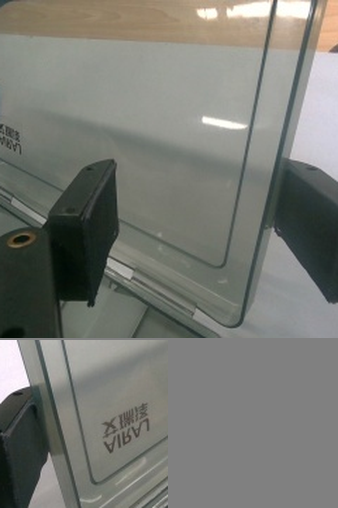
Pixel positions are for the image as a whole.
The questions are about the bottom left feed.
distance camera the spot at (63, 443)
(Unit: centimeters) About 9.9 centimeters.
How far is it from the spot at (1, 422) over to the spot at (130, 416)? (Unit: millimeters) About 55 millimeters.
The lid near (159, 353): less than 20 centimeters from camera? Yes.
